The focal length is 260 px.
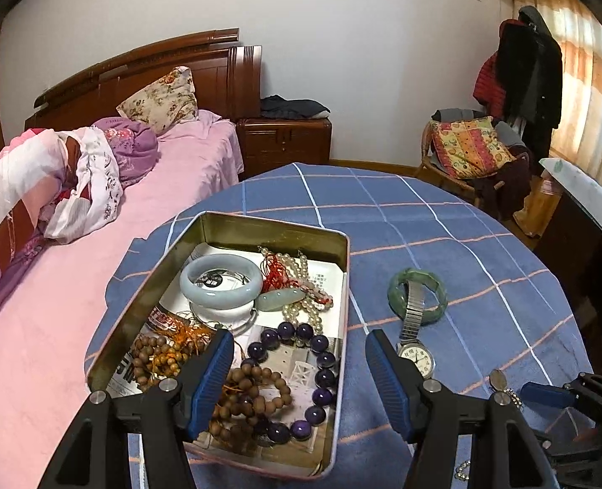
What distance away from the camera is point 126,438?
5.2 cm

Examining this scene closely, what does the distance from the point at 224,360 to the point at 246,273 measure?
0.469 ft

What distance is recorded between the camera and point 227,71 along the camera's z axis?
1.22m

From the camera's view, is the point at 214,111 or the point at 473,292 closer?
the point at 473,292

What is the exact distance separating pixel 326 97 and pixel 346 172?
4.839ft

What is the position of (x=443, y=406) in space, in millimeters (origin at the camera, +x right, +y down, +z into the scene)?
(43, 47, 57)

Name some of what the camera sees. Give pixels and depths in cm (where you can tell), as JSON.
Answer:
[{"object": "green bangle", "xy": [397, 298]}, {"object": "wristwatch", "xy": [416, 355]}, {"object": "pale jade bangle", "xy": [221, 281]}, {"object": "pink tin box", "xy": [340, 313]}, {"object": "patterned cushion", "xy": [468, 153], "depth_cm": 105.0}]

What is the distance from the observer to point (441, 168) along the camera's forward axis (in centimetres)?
111.3

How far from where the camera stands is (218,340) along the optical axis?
0.318ft

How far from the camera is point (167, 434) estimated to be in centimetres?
4.7

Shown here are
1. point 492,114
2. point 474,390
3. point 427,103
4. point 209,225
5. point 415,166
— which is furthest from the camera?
point 415,166

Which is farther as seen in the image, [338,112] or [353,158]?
[353,158]

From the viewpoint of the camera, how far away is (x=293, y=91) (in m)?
1.54

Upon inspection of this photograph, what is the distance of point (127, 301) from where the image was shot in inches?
7.86

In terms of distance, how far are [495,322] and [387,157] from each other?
194.0 centimetres

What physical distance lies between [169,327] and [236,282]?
0.249 ft

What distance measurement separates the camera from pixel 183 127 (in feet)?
3.70

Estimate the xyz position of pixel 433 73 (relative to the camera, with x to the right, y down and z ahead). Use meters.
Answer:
(0.996, -1.327, 1.459)
